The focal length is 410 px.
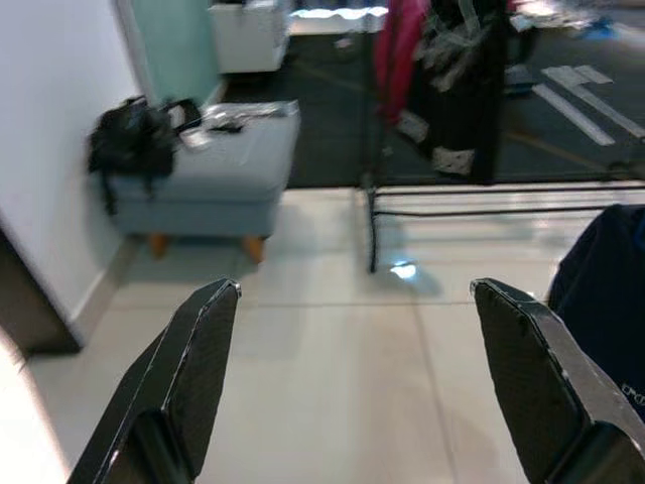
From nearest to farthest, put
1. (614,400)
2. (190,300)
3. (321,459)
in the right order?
(614,400) < (190,300) < (321,459)

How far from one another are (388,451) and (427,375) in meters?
0.209

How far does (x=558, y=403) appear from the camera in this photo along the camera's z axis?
0.072m

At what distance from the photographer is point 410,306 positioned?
1.150m

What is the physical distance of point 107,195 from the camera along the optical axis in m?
1.050

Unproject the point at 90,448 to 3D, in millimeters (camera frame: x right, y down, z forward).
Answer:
(-38, 33, 64)

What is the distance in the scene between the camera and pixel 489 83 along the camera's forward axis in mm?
914

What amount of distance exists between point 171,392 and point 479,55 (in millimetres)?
995

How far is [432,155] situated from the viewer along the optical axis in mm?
1128

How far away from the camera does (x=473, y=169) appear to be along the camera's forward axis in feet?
3.478

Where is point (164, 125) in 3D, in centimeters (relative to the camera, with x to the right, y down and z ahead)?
(-42.4, -29.7, 105.3)

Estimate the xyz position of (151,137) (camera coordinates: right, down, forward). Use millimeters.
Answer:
(-436, -253, 1001)

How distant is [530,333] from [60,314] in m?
1.116

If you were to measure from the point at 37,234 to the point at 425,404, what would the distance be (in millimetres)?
954

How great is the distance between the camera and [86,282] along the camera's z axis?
1.051 meters

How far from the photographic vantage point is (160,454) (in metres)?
0.067

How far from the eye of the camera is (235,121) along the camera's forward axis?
1.252 m

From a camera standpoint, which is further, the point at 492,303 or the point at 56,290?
the point at 56,290

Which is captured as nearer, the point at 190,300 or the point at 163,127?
the point at 190,300

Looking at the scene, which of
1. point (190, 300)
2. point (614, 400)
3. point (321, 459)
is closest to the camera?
point (614, 400)

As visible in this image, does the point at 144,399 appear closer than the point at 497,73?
Yes

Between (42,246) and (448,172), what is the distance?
100.9 cm
